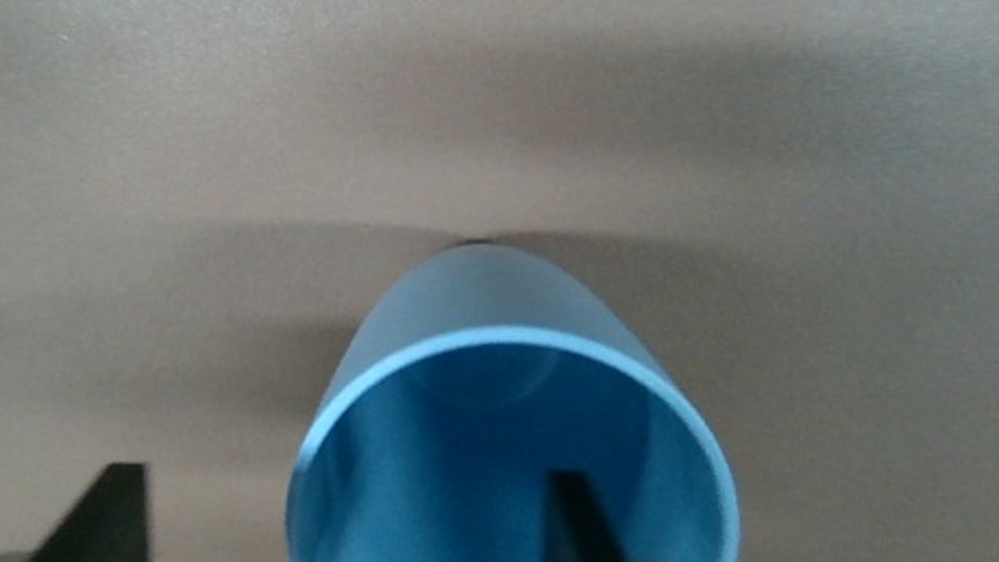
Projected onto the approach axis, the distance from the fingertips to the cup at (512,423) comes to 8.0 centimeters.
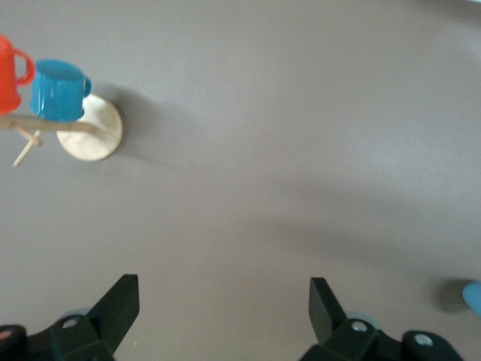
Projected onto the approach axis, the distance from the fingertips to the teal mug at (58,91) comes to 27.7 centimeters.
